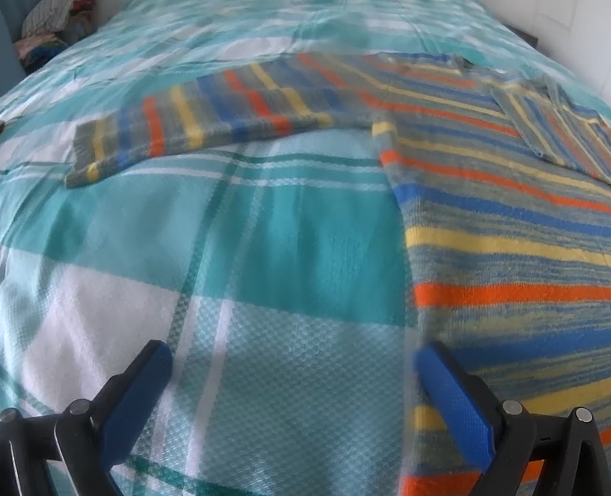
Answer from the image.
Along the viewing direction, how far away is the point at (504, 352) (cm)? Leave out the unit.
10

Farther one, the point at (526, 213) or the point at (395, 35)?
point at (395, 35)

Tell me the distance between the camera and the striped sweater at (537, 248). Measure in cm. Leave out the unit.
13

